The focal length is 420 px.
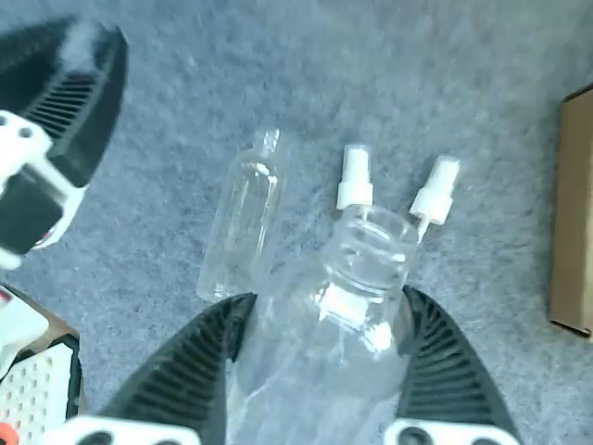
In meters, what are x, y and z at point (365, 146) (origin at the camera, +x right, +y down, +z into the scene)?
(0.039, -0.052, 0.280)

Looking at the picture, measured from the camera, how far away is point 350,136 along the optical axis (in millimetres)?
281

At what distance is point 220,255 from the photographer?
280mm

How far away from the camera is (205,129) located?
0.28 meters

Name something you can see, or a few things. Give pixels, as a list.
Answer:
- clear topless bottle (371, 245)

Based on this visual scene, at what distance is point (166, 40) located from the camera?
11.10 inches

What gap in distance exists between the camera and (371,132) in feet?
0.92

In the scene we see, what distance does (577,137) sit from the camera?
0.841 ft

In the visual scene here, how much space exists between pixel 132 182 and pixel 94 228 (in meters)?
0.04

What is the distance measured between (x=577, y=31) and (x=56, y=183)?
1.056 ft

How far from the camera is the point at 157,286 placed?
280 mm

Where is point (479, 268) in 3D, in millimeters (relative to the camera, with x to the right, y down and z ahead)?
(114, 30, 279)

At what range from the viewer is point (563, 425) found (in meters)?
0.27

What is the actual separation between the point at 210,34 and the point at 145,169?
0.10m

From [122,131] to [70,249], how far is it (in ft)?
0.28
